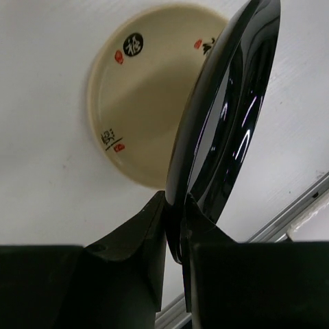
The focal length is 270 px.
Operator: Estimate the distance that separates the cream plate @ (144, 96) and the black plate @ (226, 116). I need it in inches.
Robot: About 3.5 in.
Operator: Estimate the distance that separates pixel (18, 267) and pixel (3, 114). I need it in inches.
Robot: About 7.8 in.
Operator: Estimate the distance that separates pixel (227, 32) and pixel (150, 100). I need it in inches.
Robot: About 5.4 in.
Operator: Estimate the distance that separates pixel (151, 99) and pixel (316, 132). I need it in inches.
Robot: About 7.9 in.
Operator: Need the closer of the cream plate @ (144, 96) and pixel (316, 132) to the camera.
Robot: I'd say the cream plate @ (144, 96).
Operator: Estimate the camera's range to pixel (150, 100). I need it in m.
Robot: Around 0.227 m.
